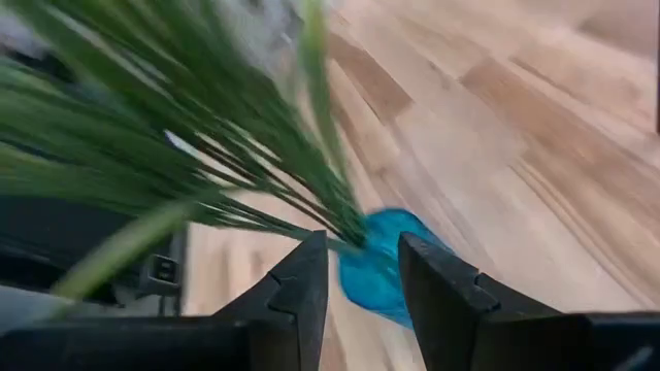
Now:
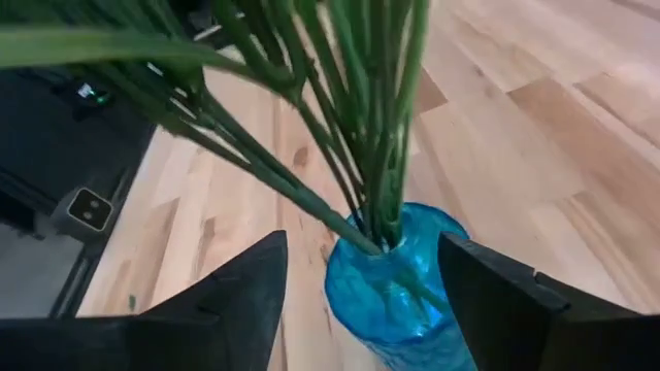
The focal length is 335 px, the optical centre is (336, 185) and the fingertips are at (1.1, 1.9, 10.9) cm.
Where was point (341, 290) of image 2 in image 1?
[351, 282]
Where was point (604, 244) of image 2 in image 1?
[545, 188]
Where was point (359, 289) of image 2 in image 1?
[362, 278]
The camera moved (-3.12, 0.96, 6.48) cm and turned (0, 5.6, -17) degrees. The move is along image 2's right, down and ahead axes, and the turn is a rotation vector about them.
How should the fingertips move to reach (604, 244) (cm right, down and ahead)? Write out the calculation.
In image 1: (545, 188)
Lens distortion: small
With the camera's turn undone = (545, 188) rotated by (0, -5.6, 17) degrees = (493, 241)
Shift in x = 493 - 604 = -111 px
Pixels from centre = 493 - 336 = 157 px
Depth = (focal length * move right - pixels from centre * move ahead) / shift = (335 * (-3.12) - 157 * 6.48) / (-111) = (-1045.2 - 1017.36) / (-111) = -2062.56 / (-111) = 18.6 cm
Right of the camera ≈ 15.1 cm
Down from the camera ≈ 3.4 cm
Offset = (right, down, depth) - fingertips = (15.1, 3.4, 18.6) - (1.1, 1.9, 10.9) = (14.0, 1.5, 7.7) cm
Would closing now pinch that exact spot? no
